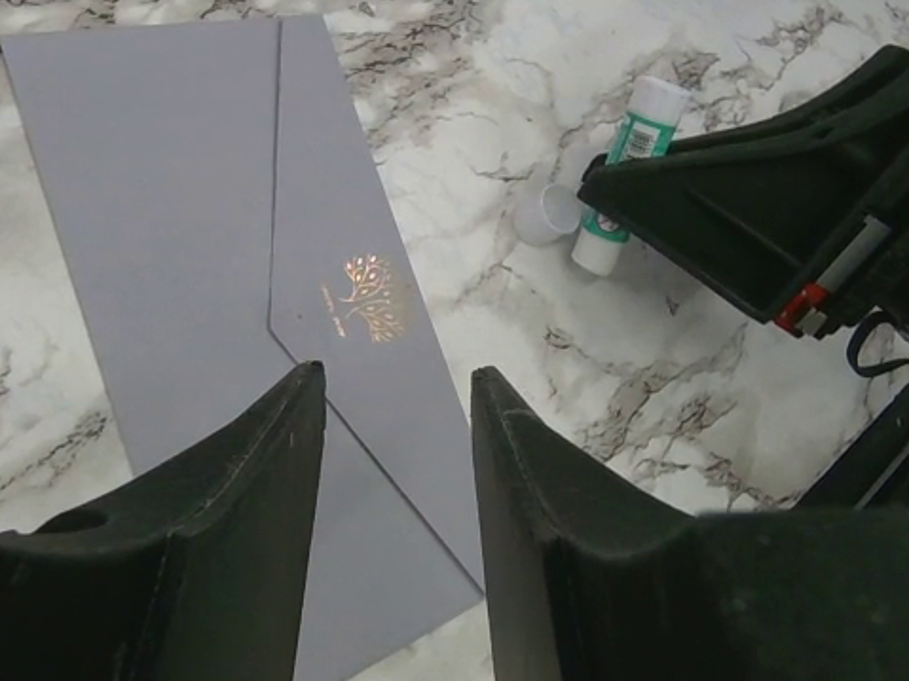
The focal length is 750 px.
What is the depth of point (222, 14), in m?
0.26
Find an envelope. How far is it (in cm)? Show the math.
Location: (226, 228)
Opposite edges: (108, 387), (412, 279)
Apparent size = sqrt((412 - 108)**2 + (387 - 279)**2) = 323 px
True size ~ 10.8 cm
Distance = focal length * true size / apparent size = 750 * 10.8 / 323 = 25.1 cm
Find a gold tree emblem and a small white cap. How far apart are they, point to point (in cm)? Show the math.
Gold tree emblem: at (378, 298), depth ~ 26.4 cm
Small white cap: at (547, 213), depth ~ 30.7 cm
Offset in the image plane ~ 7.5 cm
Depth offset = 30.7 - 26.4 = 4.3 cm
Distance = sqrt(offset in the image plane**2 + depth offset**2) = sqrt(7.5**2 + 4.3**2) = 8.6 cm
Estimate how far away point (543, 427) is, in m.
0.11
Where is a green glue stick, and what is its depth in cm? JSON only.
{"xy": [657, 105], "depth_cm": 26.4}
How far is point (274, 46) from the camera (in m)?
0.27
